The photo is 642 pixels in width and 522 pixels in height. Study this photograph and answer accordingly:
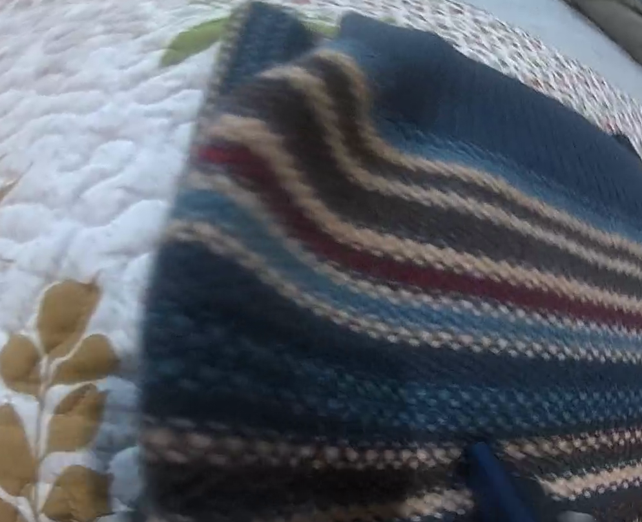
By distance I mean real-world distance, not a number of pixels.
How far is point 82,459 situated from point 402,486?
0.320 ft

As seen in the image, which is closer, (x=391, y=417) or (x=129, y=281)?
(x=391, y=417)

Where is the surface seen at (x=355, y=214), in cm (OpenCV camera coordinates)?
(1.1, -1.6, 13.3)

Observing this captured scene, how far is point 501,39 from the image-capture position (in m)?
0.326

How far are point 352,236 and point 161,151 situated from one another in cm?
8.8

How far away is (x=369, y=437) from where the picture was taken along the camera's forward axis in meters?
0.099

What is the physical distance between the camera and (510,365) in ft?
0.399

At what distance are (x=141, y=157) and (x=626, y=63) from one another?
72.5 centimetres

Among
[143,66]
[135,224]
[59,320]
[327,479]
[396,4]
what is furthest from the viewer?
[396,4]

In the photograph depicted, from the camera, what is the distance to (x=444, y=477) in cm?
10.1

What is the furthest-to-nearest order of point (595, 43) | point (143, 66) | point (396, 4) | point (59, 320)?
point (595, 43), point (396, 4), point (143, 66), point (59, 320)

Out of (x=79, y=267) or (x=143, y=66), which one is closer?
(x=79, y=267)

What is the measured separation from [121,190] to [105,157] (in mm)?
20

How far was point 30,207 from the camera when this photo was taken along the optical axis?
125mm

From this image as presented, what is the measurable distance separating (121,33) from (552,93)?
0.335 metres

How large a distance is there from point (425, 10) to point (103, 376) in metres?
0.374

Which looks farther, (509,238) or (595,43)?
(595,43)

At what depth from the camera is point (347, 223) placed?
130 mm

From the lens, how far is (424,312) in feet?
0.409

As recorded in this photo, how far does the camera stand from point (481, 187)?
0.518 feet

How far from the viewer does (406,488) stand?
98mm

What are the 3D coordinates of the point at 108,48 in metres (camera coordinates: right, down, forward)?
(-0.115, -0.123, 0.175)

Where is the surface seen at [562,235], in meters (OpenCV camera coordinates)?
(0.111, -0.017, 0.162)
